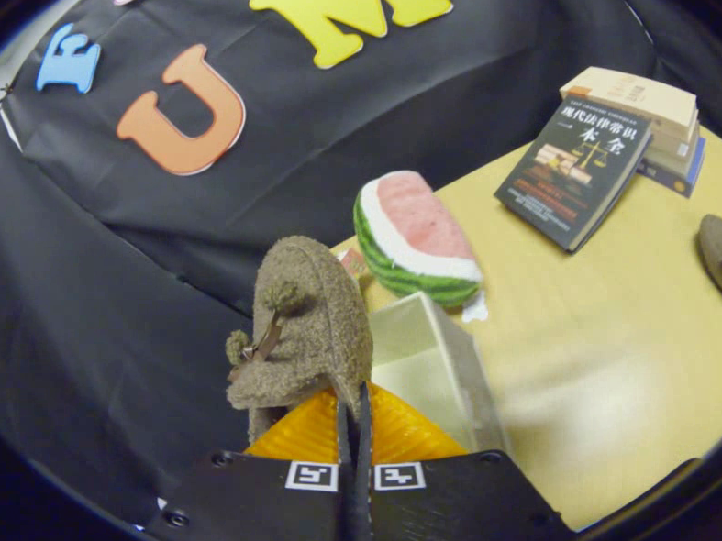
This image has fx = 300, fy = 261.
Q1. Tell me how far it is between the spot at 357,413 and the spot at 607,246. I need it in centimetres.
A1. 43 cm.

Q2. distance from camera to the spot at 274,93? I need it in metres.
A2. 0.50 m.

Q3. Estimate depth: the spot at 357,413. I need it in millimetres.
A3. 114 mm.

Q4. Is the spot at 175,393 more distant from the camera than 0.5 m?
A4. Yep.

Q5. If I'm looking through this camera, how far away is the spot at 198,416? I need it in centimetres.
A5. 71 cm.

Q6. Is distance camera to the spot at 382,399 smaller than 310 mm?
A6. Yep.

